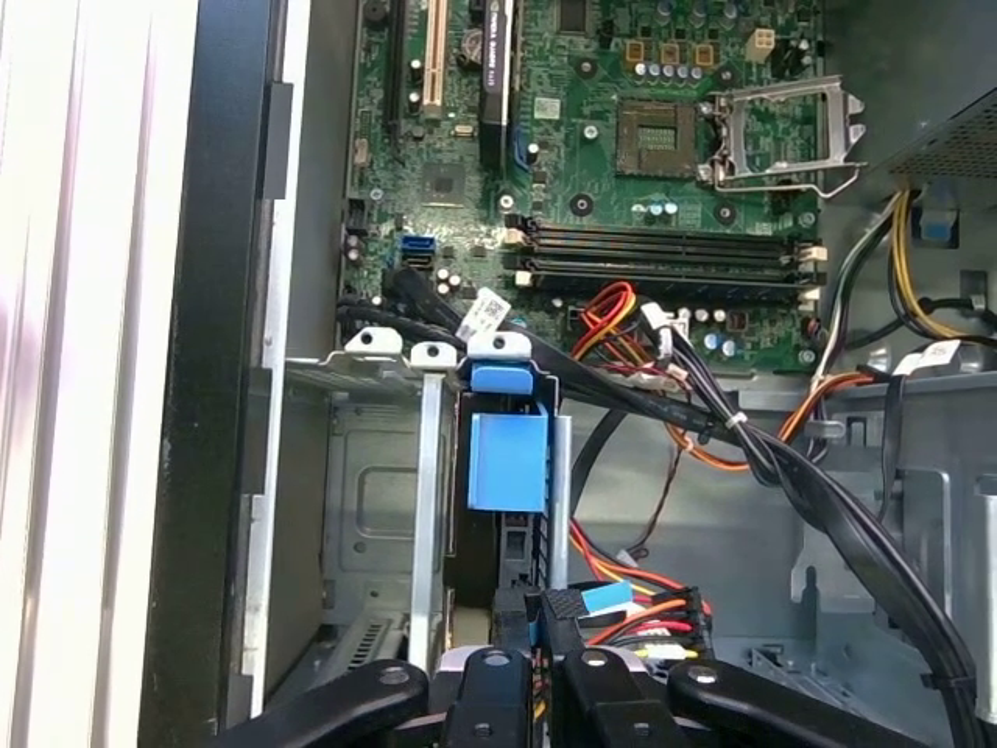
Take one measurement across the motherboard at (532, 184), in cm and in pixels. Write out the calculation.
Real size ≈ 22.5 cm
Endpoints: (347, 183), (794, 187)
Size in the image = √((794 − 347)² + (187 − 183)²) = 447 px
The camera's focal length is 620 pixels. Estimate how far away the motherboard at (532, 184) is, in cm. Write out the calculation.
Distance from the camera = focal length × real size / size in the image = 620 × 22.5 / 447 = 31.2 cm
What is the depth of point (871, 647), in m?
0.268
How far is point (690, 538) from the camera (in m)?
0.323
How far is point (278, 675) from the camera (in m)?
0.224
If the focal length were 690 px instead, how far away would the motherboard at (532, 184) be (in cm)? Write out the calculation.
Distance from the camera = focal length × real size / size in the image = 690 × 22.5 / 447 = 34.7 cm
